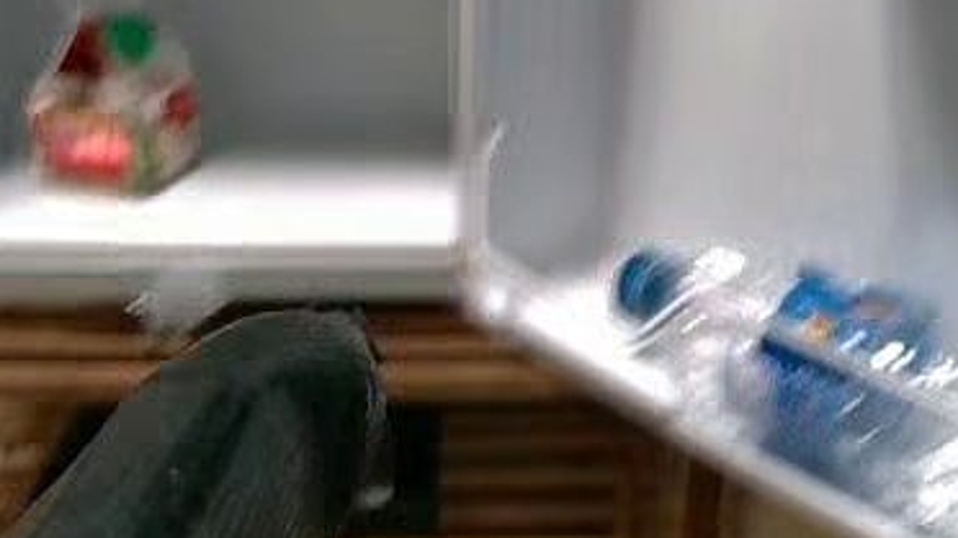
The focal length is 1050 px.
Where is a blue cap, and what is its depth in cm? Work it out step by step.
Location: (650, 276)
Opposite edges: (631, 316), (662, 253)
Apparent span = sqrt((662 - 631)**2 + (316 - 253)**2) = 70 px
True span ~ 2.5 cm
Depth = focal length * true span / apparent span = 1050 * 2.5 / 70 = 37.5 cm
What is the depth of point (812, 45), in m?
0.351
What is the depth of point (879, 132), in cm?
34.0
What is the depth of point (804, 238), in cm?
36.8
